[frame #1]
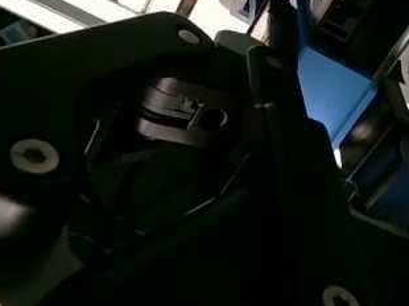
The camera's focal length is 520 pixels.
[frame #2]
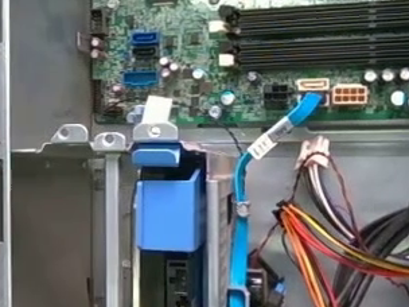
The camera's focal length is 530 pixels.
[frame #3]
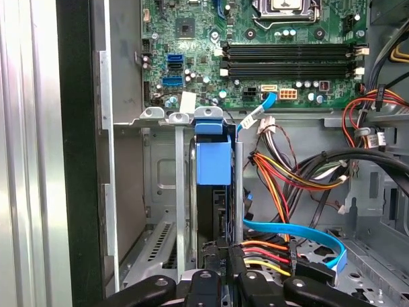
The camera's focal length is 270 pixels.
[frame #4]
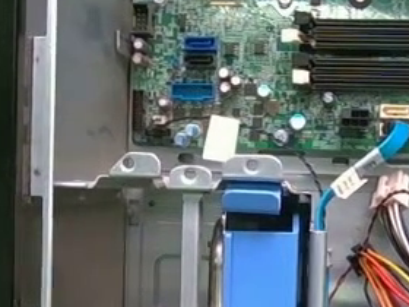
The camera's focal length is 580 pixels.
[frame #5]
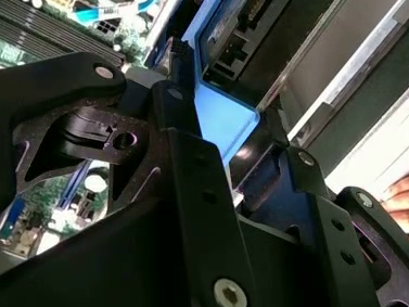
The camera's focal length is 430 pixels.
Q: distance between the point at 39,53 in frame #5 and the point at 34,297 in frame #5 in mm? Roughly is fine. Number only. 307
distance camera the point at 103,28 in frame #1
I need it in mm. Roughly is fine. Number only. 101
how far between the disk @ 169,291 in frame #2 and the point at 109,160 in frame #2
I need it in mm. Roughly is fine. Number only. 56
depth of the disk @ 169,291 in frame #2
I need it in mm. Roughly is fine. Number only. 204
